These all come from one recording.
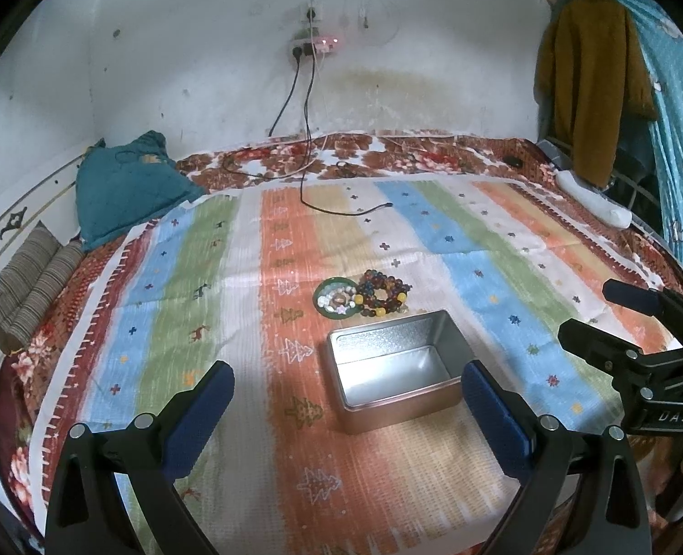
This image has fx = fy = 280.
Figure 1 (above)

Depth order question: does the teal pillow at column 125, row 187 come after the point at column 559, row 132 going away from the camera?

No.

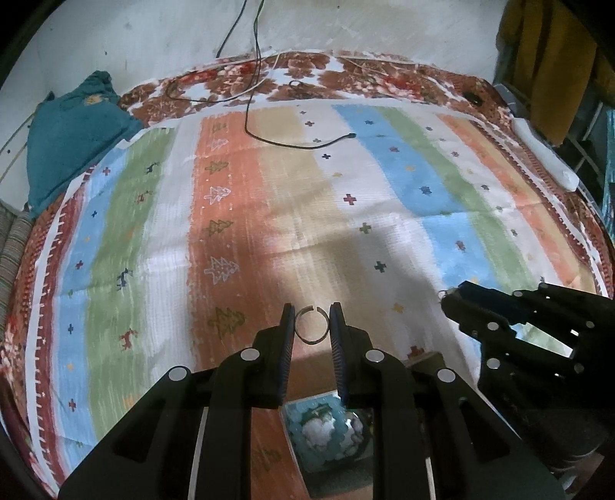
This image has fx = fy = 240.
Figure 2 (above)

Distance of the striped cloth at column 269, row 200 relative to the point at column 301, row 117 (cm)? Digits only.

25.7

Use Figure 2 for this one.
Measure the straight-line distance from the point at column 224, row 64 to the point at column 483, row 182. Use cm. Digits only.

85.8

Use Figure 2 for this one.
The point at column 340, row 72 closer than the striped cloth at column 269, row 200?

No.

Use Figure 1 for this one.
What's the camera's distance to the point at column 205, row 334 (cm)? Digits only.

35.6

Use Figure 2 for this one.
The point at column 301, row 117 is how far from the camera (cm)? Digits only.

45.5

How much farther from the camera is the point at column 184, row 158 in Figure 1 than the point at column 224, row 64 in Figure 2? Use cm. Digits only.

34.2

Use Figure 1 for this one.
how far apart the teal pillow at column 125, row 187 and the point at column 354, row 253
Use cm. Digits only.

72.8

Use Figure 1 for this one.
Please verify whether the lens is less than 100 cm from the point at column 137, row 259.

Yes.

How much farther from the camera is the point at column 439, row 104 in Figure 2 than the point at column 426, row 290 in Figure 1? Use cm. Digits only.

19.1

